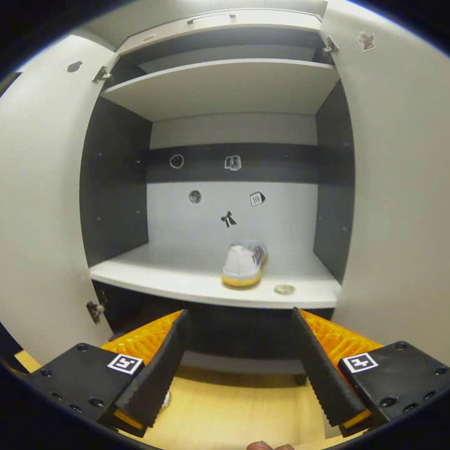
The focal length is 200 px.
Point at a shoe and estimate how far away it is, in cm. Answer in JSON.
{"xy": [246, 258], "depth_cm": 29.0}
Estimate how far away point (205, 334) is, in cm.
39.0
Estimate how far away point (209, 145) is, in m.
0.505
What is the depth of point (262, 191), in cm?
51.1
